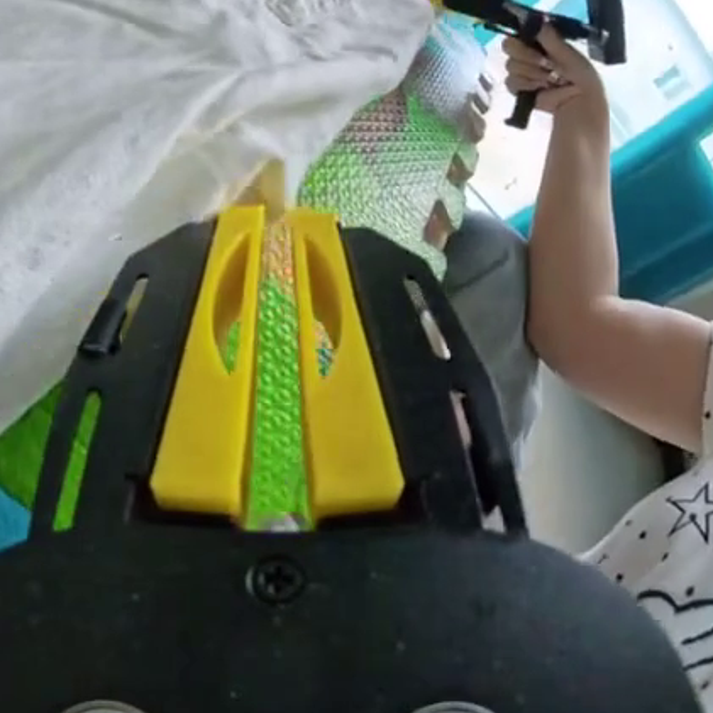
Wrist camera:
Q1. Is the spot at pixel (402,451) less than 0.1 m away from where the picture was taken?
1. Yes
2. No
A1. 1

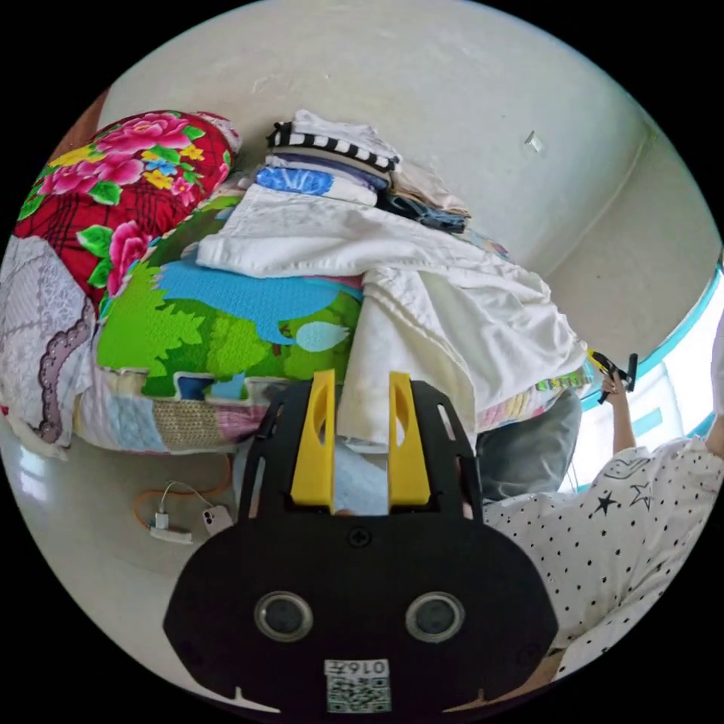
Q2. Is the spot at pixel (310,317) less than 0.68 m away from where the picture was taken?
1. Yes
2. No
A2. 1

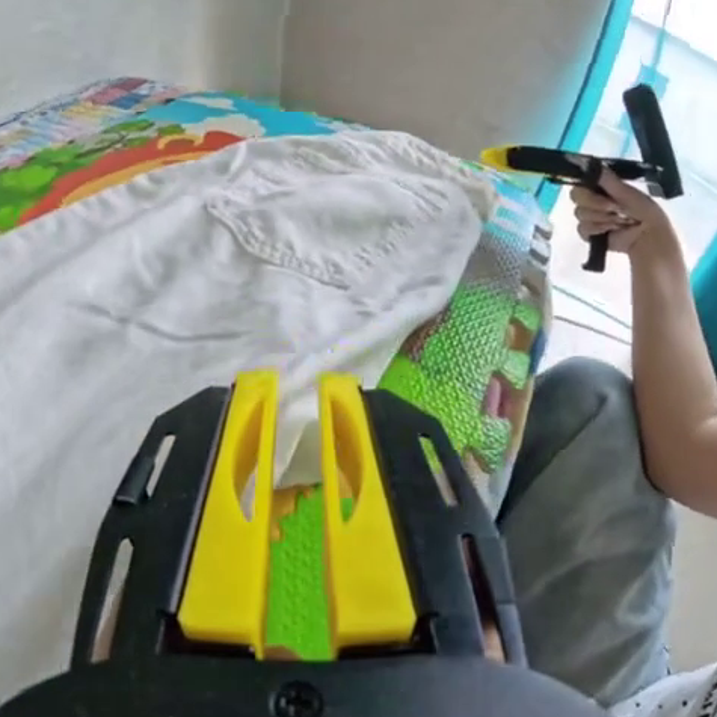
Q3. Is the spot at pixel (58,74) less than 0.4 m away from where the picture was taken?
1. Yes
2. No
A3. 2

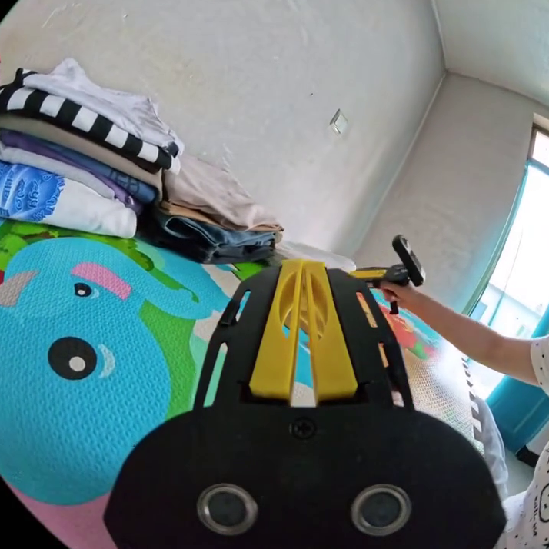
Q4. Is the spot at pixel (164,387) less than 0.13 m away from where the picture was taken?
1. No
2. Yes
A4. 1

